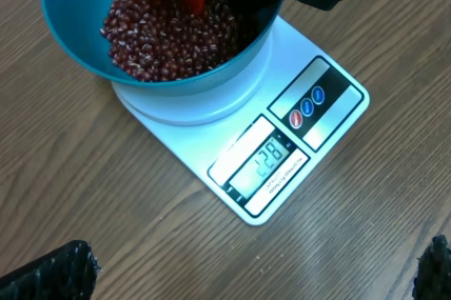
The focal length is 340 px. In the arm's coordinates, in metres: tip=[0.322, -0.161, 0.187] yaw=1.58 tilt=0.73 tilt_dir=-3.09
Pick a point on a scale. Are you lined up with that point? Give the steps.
Scale: pixel (252, 132)
Going straight down, the gripper lands at: (268, 243)
Error right in the picture ≈ -0.012 m
Error up in the picture ≈ 0.088 m
Picture right, in the arm's axes = (cos(yaw), sin(yaw)) = (cos(1.58), sin(1.58)) = (-0.009, 1.000)
Picture up, in the arm's axes = (-sin(yaw), cos(yaw)) = (-1.000, -0.009)
Move = error right · picture right + error up · picture up = -0.012 · (-0.009, 1.000) + 0.088 · (-1.000, -0.009) = (-0.088, -0.013) m
Goal = tip + move = (0.322, -0.161) + (-0.088, -0.013) = (0.234, -0.174) m
Length of the move = √((-0.088)² + (-0.013)²) = 0.089 m
Lined up (within 0.02 m)? 0.089 ≥ 0.02, so no
